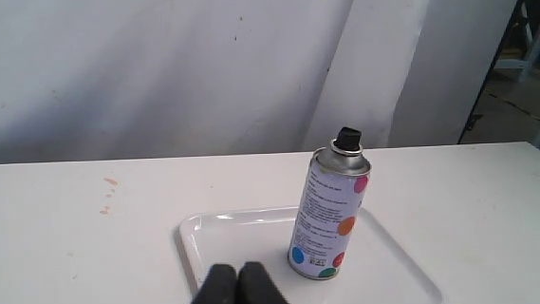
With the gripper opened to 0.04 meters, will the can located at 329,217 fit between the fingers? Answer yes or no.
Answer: no
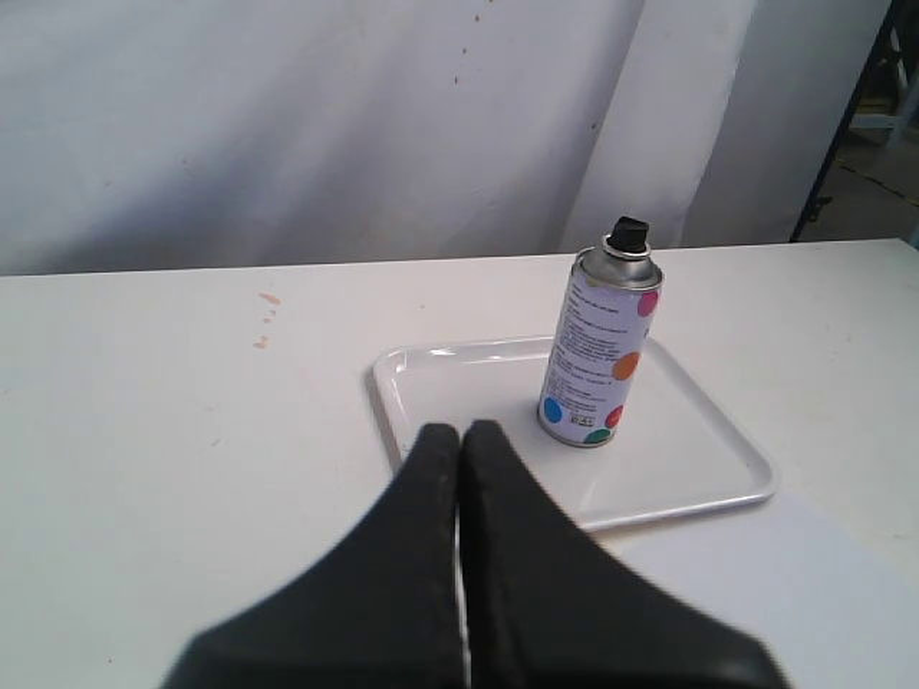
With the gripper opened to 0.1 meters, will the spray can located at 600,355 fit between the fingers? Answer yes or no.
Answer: yes
